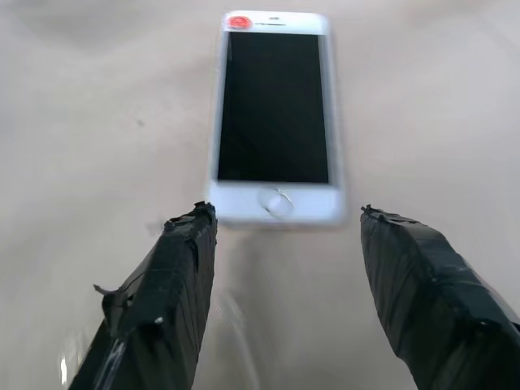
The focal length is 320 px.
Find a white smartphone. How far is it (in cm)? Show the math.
Location: (275, 174)
Edges: (214, 117), (334, 117)
Span in the image = 334 - 214 = 120 px
Real span ≈ 5.5 cm
Distance from the camera = focal length · real span / span in the image = 320 · 5.5 / 120 = 14.7 cm
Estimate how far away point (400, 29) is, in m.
0.179
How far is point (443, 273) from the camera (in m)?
0.060
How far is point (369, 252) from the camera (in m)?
0.093
